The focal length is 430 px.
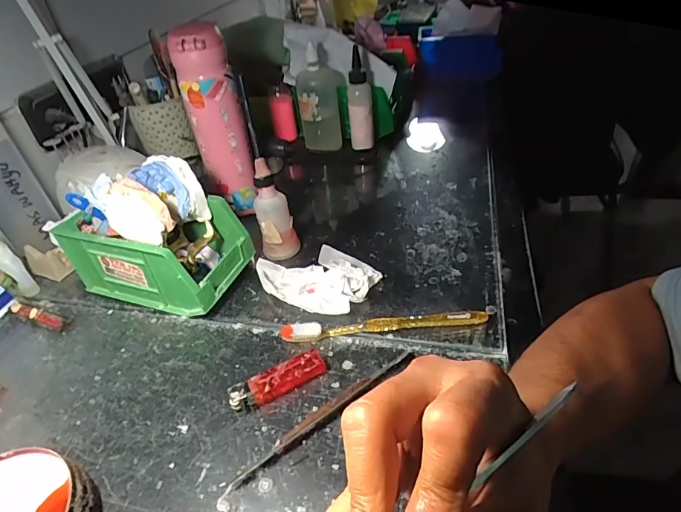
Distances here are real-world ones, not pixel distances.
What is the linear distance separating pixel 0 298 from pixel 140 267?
17.8cm

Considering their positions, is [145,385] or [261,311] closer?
[145,385]

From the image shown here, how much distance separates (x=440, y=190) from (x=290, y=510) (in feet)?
1.397

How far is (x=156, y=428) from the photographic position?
0.351 meters

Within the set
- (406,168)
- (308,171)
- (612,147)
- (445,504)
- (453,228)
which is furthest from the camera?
(612,147)

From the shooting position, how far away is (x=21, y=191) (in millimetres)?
516

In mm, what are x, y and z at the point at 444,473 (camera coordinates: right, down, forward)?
(35, 73, 145)

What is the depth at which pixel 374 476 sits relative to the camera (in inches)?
6.04

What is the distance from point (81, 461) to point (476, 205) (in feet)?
1.581

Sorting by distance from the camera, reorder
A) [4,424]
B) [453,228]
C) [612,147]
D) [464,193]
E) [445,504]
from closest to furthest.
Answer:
[445,504] < [4,424] < [453,228] < [464,193] < [612,147]

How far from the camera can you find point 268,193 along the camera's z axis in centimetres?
46.1

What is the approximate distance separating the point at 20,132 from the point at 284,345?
480 millimetres

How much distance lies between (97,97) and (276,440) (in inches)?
21.15

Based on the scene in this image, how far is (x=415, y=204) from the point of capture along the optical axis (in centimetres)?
55.9

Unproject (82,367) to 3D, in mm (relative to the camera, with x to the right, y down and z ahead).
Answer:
(-242, 105, 407)

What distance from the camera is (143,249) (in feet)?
1.322

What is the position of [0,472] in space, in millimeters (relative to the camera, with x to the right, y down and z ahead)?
(-148, 94, 188)

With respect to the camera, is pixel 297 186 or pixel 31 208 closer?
pixel 31 208

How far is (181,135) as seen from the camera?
68.5cm

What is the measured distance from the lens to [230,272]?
456 mm

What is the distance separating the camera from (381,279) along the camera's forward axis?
45.3 centimetres

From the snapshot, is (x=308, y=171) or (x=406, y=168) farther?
(x=308, y=171)

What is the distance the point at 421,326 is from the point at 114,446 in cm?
27.3
